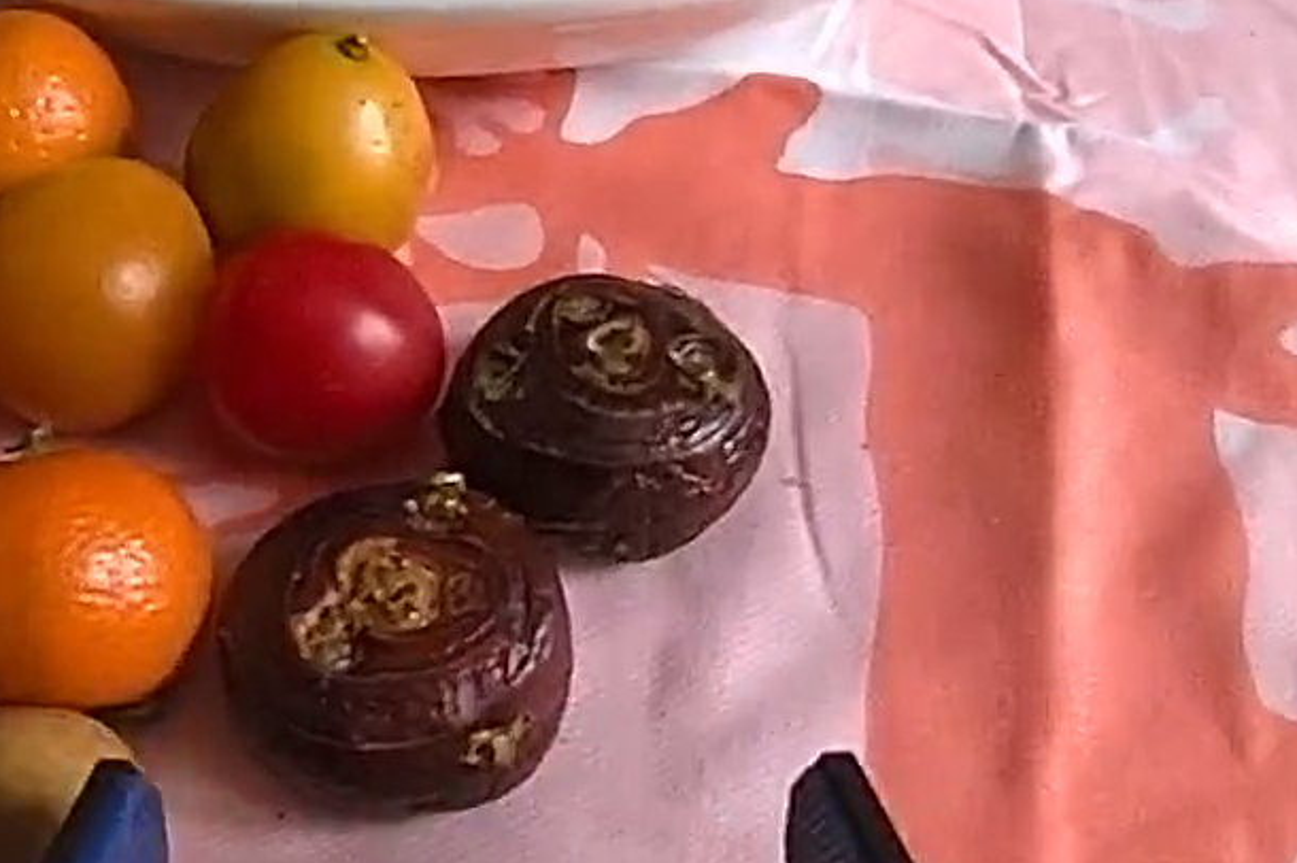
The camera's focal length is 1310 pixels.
Does the tomato at column 317, row 356 have to shift right or left so it's in the horizontal middle of the photo? right
Looking at this image, is the tomato at column 317, row 356 too wide for a gripper whose fingers open to 0.02 metres? Write 1 for yes and 0 for no. 1
